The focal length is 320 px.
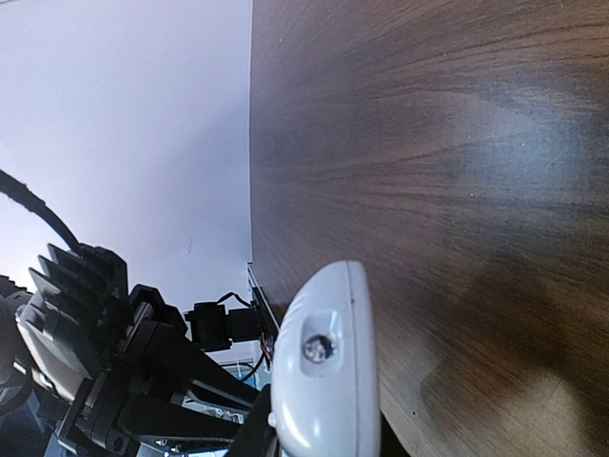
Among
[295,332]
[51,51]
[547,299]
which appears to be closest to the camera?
[295,332]

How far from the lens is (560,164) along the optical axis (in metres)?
0.073

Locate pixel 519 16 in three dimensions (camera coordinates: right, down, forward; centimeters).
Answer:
(6.9, -6.9, 7.5)

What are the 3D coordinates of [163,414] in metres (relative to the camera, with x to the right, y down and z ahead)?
(-0.064, 0.083, 0.116)

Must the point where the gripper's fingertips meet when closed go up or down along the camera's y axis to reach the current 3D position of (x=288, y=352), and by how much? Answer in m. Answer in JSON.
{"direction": "up", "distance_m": 0.032}

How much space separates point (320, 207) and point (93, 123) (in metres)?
0.612

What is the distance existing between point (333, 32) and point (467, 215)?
0.180m

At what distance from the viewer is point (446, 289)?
12.9 centimetres

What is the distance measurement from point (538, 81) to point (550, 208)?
1.57 inches

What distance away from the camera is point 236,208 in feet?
2.331

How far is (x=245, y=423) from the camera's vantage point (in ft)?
0.229

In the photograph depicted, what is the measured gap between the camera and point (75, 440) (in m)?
0.095

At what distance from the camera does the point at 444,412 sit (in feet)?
0.414

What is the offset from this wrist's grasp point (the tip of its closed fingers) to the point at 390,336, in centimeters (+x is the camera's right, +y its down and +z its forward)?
(4.5, 0.9, 8.2)

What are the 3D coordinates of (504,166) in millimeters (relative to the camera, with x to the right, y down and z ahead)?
(67, -21, 95)

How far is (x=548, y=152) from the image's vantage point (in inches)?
3.04

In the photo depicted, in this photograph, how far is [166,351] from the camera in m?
0.137

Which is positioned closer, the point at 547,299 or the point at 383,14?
the point at 547,299

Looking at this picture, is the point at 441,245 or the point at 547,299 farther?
the point at 441,245

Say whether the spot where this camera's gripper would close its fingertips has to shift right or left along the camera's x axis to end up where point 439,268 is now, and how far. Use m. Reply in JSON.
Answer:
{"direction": "right", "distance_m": 0.055}

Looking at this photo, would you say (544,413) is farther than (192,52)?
No

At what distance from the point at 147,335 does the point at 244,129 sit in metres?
0.599

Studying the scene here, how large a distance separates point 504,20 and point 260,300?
57.6 cm

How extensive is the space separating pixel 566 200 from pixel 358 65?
0.154 meters

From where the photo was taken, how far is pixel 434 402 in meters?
0.134

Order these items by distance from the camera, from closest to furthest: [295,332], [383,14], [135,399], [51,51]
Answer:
[295,332] → [135,399] → [383,14] → [51,51]

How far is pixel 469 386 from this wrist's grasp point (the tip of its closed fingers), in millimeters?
70
